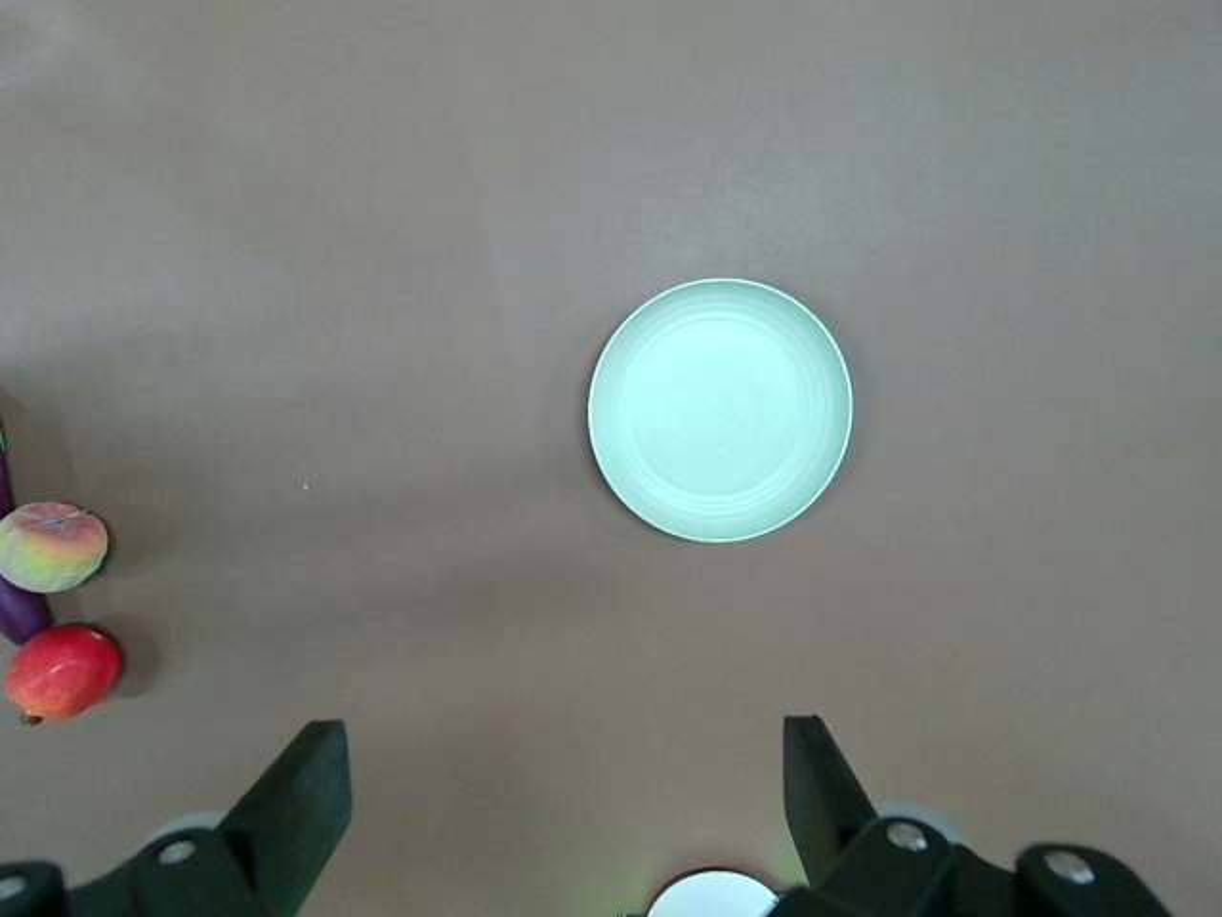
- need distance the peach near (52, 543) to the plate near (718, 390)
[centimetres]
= 57.5
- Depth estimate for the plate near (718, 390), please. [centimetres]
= 64.3
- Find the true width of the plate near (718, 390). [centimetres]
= 22.4
